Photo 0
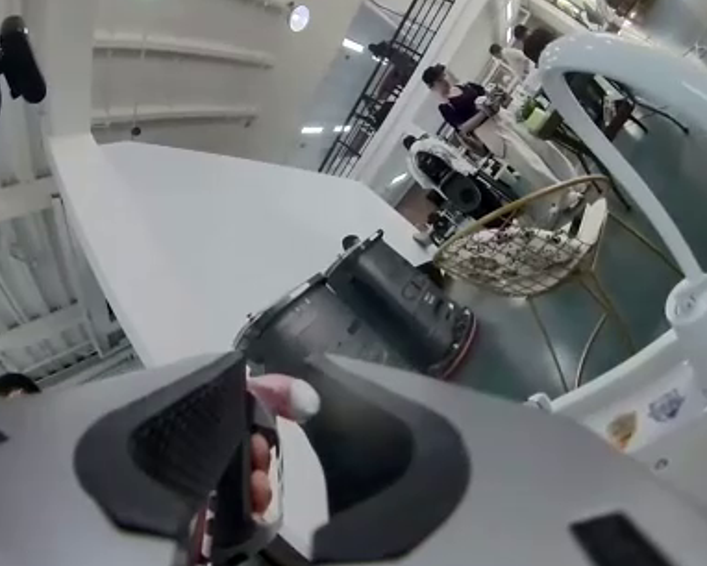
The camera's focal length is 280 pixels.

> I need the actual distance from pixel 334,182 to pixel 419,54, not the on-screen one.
I get 3.11 m.
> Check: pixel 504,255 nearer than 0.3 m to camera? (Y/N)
N.
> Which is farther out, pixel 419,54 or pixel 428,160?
Pixel 419,54 sits farther back.
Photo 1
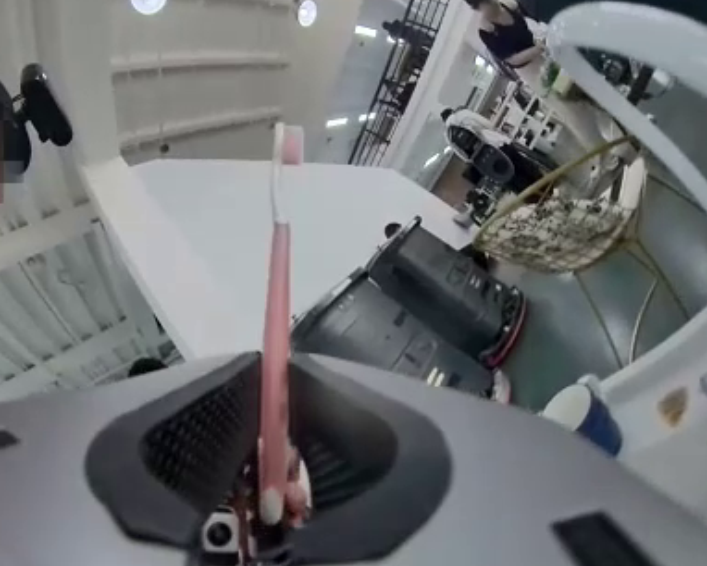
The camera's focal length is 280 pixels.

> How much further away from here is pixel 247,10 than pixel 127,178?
By about 2.15 m.
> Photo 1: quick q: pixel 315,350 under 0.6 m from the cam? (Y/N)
N.
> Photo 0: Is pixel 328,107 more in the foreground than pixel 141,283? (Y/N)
N.
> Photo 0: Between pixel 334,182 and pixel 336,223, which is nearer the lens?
Looks like pixel 336,223.
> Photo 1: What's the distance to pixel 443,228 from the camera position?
Somewhere near 3.37 m.
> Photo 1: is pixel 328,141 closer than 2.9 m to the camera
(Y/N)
N.
